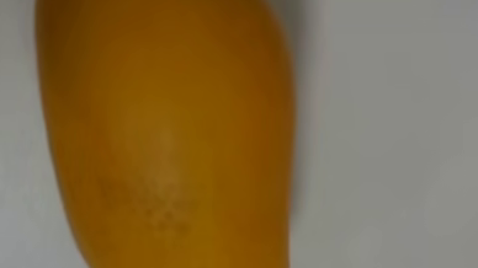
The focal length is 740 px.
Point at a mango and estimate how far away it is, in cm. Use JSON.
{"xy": [165, 116], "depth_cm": 16.6}
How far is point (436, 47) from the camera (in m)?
0.222
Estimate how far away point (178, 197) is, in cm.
17.3
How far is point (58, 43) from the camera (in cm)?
16.9
